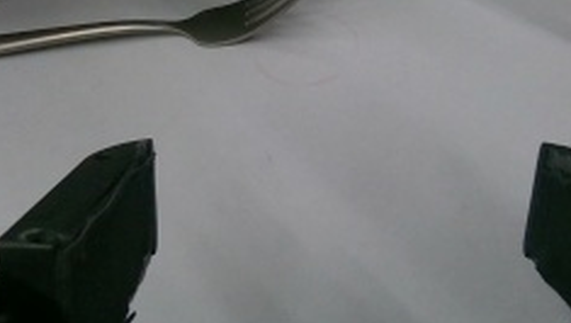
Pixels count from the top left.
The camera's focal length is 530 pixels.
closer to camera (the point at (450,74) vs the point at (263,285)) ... point at (263,285)
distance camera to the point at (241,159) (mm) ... 170
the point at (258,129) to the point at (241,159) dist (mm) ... 13
